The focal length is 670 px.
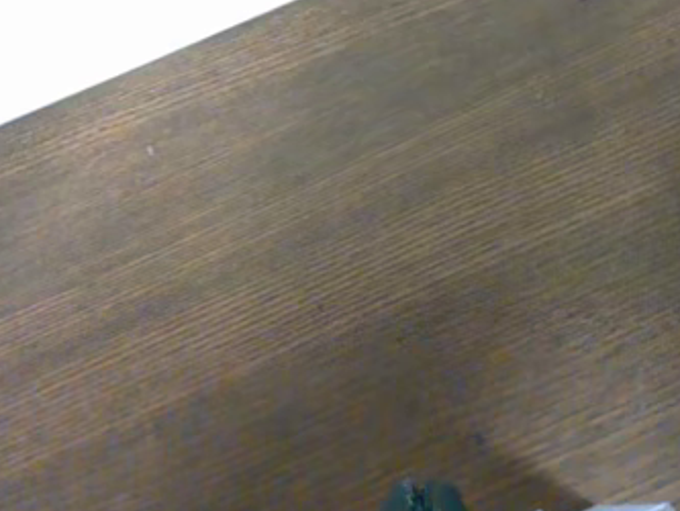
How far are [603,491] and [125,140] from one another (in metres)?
0.231

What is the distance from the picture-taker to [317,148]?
0.887 ft

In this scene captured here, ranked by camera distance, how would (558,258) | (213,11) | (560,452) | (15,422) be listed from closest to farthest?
1. (560,452)
2. (558,258)
3. (15,422)
4. (213,11)

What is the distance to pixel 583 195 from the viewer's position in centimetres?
23.8

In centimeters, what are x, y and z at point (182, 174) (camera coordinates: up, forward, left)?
(3.2, 28.0, 6.2)

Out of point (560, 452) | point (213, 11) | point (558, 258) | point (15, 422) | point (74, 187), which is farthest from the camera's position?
point (213, 11)

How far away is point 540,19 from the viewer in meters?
0.272

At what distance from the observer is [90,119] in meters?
0.301

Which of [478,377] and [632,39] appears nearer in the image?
[478,377]

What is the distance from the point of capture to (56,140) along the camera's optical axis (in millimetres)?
300

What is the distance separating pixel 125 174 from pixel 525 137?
162 millimetres

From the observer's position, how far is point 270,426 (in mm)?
232

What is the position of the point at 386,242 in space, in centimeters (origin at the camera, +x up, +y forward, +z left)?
(0.5, 24.8, -1.8)

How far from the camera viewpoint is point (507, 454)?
0.690 ft

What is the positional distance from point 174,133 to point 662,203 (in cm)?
19.6

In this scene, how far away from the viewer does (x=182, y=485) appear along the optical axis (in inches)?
9.11

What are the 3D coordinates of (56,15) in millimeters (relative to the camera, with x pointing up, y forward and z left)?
(97, 291, 114)

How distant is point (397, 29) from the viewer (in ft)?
0.934

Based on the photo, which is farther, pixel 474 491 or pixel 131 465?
pixel 131 465

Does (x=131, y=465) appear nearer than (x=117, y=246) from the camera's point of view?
Yes

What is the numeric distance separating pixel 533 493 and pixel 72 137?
234 mm

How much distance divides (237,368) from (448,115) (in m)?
0.126

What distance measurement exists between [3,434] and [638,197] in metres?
0.247
